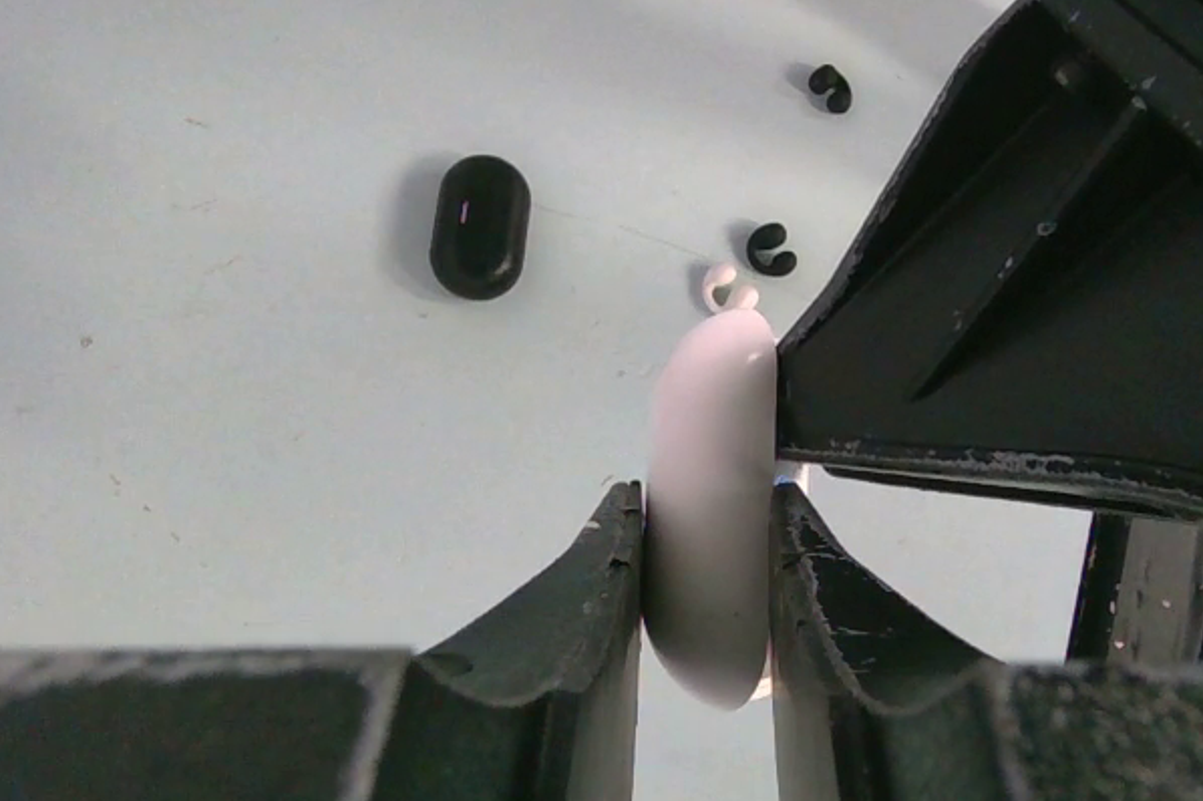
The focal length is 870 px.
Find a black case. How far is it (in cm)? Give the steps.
Pixel: (479, 224)
Edge pixels: (471, 299), (490, 155)
Size in the image = √((490 − 471)² + (299 − 155)²) = 145 px
Physical size ≈ 6.5 cm
Distance = focal length × physical size / size in the image = 870 × 6.5 / 145 = 39.0 cm
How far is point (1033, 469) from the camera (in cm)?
10.5
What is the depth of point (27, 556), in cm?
31.4
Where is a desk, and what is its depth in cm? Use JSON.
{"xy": [165, 435], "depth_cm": 33.7}
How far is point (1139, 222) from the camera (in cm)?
10.3
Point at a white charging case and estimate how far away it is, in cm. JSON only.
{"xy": [709, 486], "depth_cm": 13.3}
